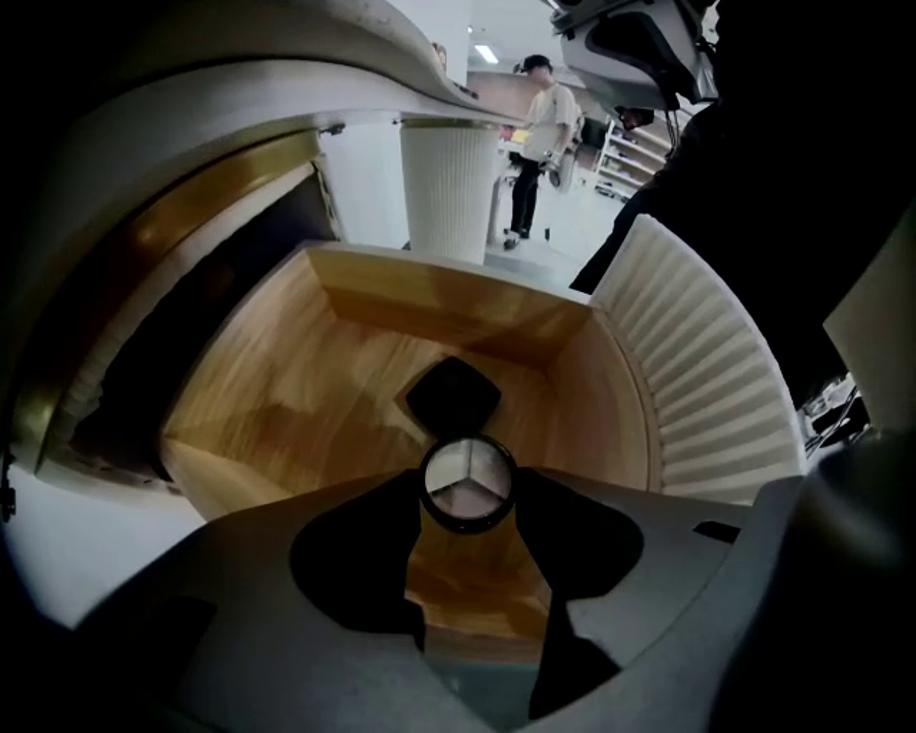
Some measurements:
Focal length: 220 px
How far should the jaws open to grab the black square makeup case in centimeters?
7.4 cm

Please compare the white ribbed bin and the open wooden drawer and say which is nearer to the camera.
The open wooden drawer

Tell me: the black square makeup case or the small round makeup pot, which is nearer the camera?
The small round makeup pot

